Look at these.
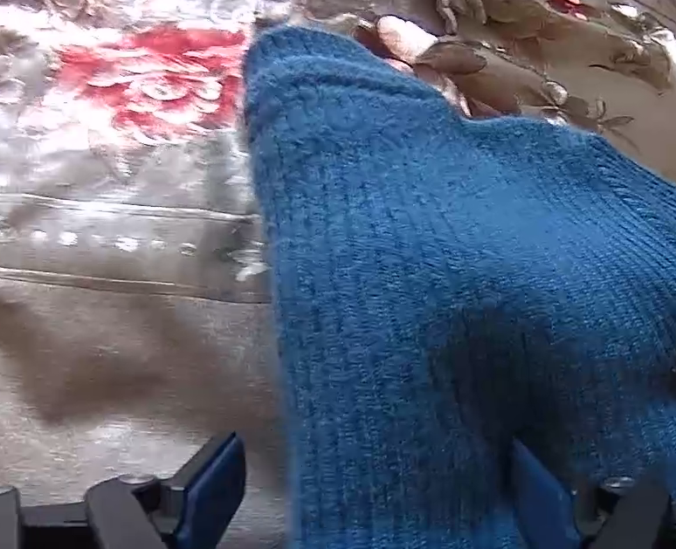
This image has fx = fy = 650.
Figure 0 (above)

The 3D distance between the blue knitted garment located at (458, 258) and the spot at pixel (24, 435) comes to 5 inches.
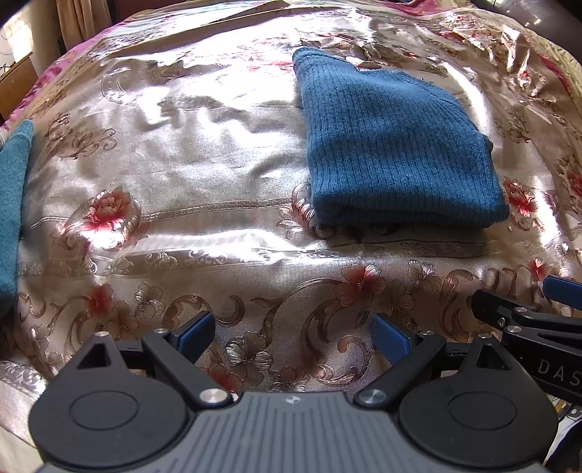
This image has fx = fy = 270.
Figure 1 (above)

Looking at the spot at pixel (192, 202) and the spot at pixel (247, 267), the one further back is the spot at pixel (192, 202).
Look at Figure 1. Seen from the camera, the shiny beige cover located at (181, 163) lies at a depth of 9 inches.
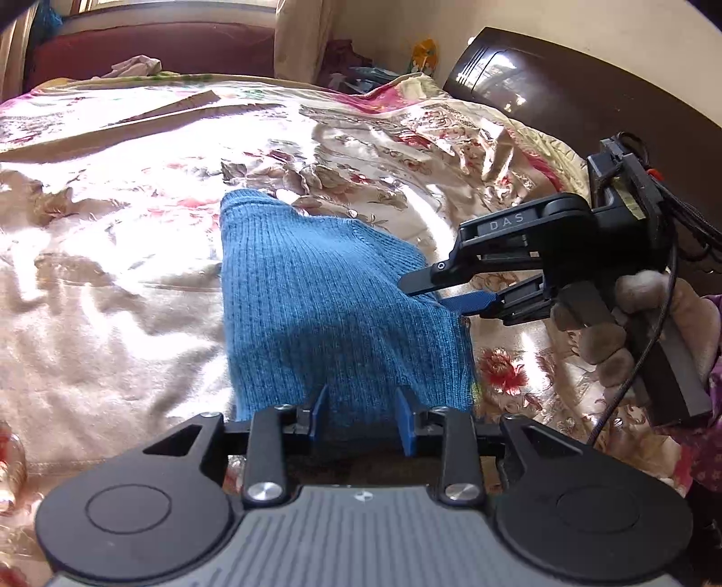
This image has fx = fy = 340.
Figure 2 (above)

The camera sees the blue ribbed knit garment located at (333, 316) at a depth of 8 inches.
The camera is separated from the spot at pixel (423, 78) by 43 inches.
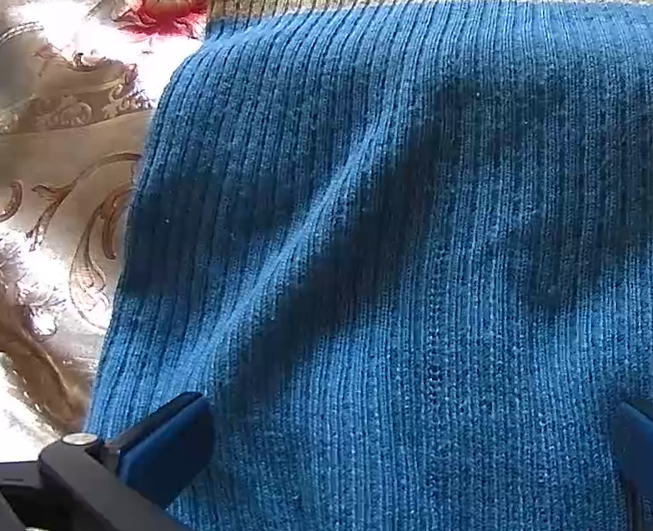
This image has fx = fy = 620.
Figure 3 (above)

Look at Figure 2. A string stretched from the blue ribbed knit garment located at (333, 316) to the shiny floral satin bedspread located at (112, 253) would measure 8 inches.
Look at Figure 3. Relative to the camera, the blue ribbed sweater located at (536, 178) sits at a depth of 6 inches.
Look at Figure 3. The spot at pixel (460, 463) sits 6 inches from the camera.
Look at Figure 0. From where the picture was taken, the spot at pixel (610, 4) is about 16 inches away.
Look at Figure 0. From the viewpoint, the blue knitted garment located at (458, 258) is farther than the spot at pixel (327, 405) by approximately 1 inch.
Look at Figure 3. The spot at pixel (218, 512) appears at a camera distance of 6 inches.
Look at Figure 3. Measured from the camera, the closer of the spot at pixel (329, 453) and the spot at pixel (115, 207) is the spot at pixel (329, 453).
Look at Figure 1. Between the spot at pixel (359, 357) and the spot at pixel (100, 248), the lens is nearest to the spot at pixel (359, 357).
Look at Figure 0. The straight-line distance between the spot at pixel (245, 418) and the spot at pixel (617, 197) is 6 inches.
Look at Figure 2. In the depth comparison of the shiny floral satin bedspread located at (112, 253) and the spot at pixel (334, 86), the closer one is the shiny floral satin bedspread located at (112, 253).
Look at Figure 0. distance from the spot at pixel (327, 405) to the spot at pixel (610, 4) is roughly 15 inches
